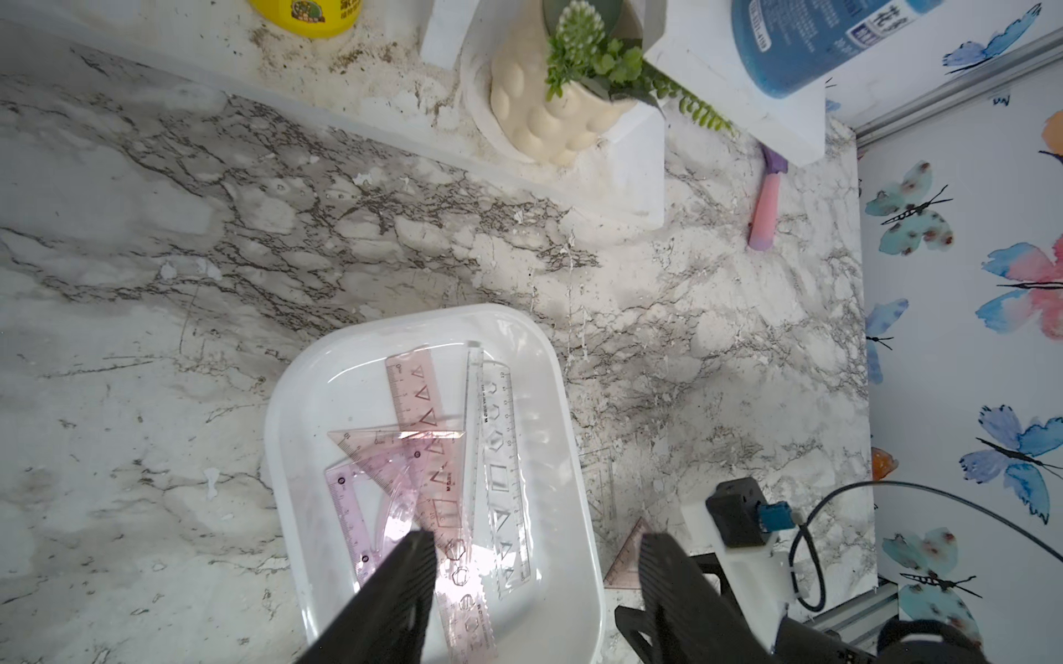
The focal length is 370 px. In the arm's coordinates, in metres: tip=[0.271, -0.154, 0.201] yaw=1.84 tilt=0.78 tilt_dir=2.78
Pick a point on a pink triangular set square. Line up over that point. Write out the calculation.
Pink triangular set square: pixel (397, 455)
Going straight down, the gripper lands at: (399, 450)
Error right in the picture ≈ -0.002 m
Error up in the picture ≈ -0.003 m
Picture right, in the arm's axes = (cos(yaw), sin(yaw)) = (cos(1.84), sin(1.84)) = (-0.266, 0.964)
Picture up, in the arm's axes = (-sin(yaw), cos(yaw)) = (-0.964, -0.266)
Move = error right × picture right + error up × picture up = -0.002 × (-0.266, 0.964) + (-0.003) × (-0.964, -0.266) = (0.003, -0.001) m
Goal = tip + move = (0.271, -0.154) + (0.003, -0.001) = (0.274, -0.155) m
Distance to move = √(0.003² + (-0.001)²) = 0.003 m
Already lined up (within 0.02 m)? 0.003 < 0.02, so yes
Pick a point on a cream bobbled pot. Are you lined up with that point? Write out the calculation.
Cream bobbled pot: pixel (546, 125)
Going straight down, the gripper lands at: (399, 450)
Error right in the picture ≈ 0.077 m
Error up in the picture ≈ 0.213 m
Picture right, in the arm's axes = (cos(yaw), sin(yaw)) = (cos(1.84), sin(1.84)) = (-0.266, 0.964)
Picture up, in the arm's axes = (-sin(yaw), cos(yaw)) = (-0.964, -0.266)
Move = error right × picture right + error up × picture up = 0.077 × (-0.266, 0.964) + 0.213 × (-0.964, -0.266) = (-0.226, 0.018) m
Goal = tip + move = (0.271, -0.154) + (-0.226, 0.018) = (0.045, -0.136) m
Distance to move = √((-0.226)² + 0.018²) = 0.227 m
Lined up (within 0.02 m)? 0.227 ≥ 0.02, so no
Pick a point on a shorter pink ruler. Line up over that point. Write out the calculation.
Shorter pink ruler: pixel (345, 511)
Going straight down, the gripper lands at: (399, 450)
Error right in the picture ≈ -0.031 m
Error up in the picture ≈ -0.033 m
Picture right, in the arm's axes = (cos(yaw), sin(yaw)) = (cos(1.84), sin(1.84)) = (-0.266, 0.964)
Picture up, in the arm's axes = (-sin(yaw), cos(yaw)) = (-0.964, -0.266)
Move = error right × picture right + error up × picture up = -0.031 × (-0.266, 0.964) + (-0.033) × (-0.964, -0.266) = (0.040, -0.021) m
Goal = tip + move = (0.271, -0.154) + (0.040, -0.021) = (0.311, -0.175) m
Distance to move = √(0.040² + (-0.021)²) = 0.045 m
Already lined up (within 0.02 m)? 0.045 ≥ 0.02, so no
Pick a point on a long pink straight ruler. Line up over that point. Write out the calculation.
Long pink straight ruler: pixel (409, 391)
Going straight down, the gripper lands at: (399, 450)
Error right in the picture ≈ 0.004 m
Error up in the picture ≈ 0.037 m
Picture right, in the arm's axes = (cos(yaw), sin(yaw)) = (cos(1.84), sin(1.84)) = (-0.266, 0.964)
Picture up, in the arm's axes = (-sin(yaw), cos(yaw)) = (-0.964, -0.266)
Move = error right × picture right + error up × picture up = 0.004 × (-0.266, 0.964) + 0.037 × (-0.964, -0.266) = (-0.037, -0.006) m
Goal = tip + move = (0.271, -0.154) + (-0.037, -0.006) = (0.234, -0.160) m
Distance to move = √((-0.037)² + (-0.006)²) = 0.037 m
Already lined up (within 0.02 m)? 0.037 ≥ 0.02, so no
